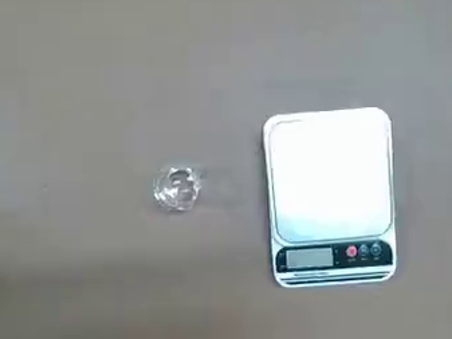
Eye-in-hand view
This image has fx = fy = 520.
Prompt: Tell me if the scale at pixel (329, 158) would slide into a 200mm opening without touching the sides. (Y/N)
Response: Y

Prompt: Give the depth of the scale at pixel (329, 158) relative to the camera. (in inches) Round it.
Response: 23in

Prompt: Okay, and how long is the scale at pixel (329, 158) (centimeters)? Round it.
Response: 20cm

